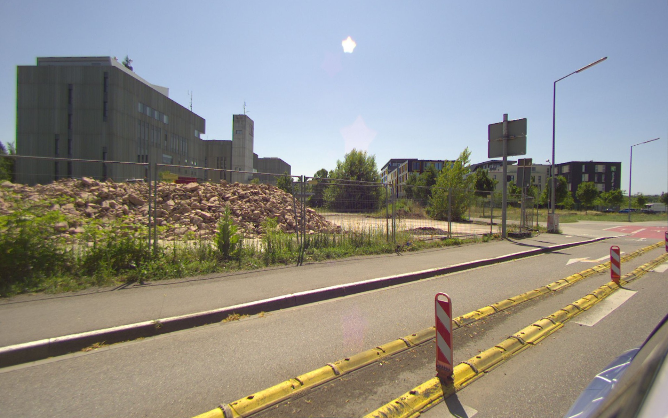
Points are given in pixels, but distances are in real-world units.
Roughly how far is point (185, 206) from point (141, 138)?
64.7m

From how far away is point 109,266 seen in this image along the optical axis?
239 inches

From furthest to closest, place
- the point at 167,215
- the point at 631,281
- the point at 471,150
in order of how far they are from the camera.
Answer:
the point at 471,150 > the point at 167,215 > the point at 631,281

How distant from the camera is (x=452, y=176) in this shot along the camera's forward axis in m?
31.3

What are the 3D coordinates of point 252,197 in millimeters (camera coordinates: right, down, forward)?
(-3493, -325, 15739)

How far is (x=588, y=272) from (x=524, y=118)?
27.9 ft

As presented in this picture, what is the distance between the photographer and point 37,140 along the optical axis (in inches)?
2397

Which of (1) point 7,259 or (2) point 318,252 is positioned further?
(2) point 318,252

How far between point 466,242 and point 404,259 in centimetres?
508

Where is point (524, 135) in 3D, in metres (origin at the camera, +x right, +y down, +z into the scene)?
(8.08, -2.75, 14.27)

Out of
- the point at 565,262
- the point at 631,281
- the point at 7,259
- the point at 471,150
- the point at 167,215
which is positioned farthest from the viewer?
the point at 471,150

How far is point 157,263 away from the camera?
6.29 meters

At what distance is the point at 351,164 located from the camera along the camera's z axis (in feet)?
158

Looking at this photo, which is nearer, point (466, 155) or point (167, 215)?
point (167, 215)

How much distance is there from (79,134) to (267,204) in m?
61.8

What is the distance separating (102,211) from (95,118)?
193 feet

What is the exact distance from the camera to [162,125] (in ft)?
250

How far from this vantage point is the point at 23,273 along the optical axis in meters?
5.40

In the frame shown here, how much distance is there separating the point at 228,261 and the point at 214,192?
9226 mm

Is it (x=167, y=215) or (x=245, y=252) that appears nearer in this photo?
(x=245, y=252)

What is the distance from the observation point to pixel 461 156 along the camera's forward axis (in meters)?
31.4

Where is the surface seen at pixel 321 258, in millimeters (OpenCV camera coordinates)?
(-200, 1243, 8361)

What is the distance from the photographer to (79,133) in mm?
60694
